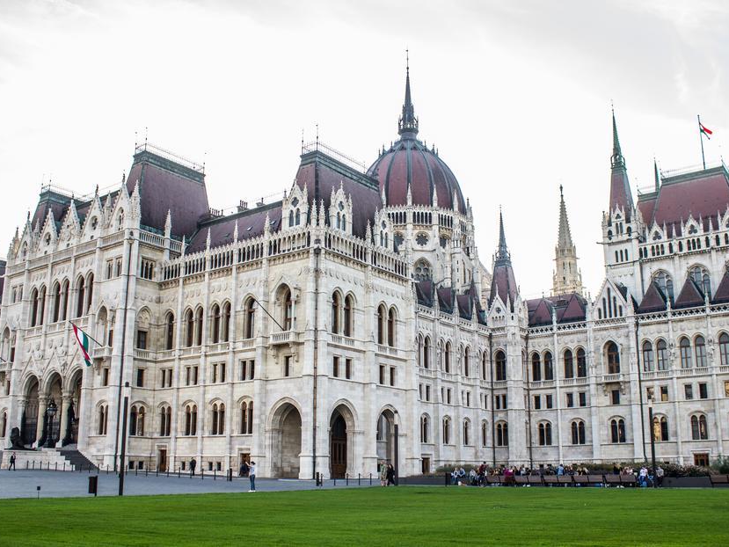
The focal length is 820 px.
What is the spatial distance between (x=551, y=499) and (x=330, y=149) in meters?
40.2

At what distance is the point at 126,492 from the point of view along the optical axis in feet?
113

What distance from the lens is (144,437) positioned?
203 feet

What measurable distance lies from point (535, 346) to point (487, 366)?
5097mm

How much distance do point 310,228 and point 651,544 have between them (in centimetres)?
4373

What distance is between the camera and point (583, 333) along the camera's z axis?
76.5 m

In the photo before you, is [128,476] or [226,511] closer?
[226,511]

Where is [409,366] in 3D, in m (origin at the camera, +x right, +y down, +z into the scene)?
(3.41, 7.06, 62.12)

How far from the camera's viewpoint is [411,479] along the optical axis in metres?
54.4

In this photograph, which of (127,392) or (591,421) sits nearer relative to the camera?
(127,392)

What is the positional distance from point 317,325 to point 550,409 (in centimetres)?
3176

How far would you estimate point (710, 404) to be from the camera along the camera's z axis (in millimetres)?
68049

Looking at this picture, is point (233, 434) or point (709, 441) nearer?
point (233, 434)

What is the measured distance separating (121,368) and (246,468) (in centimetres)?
1297

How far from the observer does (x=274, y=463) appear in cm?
5567

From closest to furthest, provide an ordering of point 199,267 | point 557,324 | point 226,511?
point 226,511, point 199,267, point 557,324

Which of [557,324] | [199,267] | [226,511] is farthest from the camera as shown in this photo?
[557,324]

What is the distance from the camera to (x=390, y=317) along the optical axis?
62.5 m

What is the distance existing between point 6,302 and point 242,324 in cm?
2759

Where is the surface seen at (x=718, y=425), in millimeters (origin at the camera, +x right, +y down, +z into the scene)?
(29001, 12447, 66923)

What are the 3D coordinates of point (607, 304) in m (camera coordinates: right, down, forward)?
(22.58, 2.91, 75.94)

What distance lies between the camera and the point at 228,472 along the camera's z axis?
55.1 meters

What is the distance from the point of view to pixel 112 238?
65116 millimetres
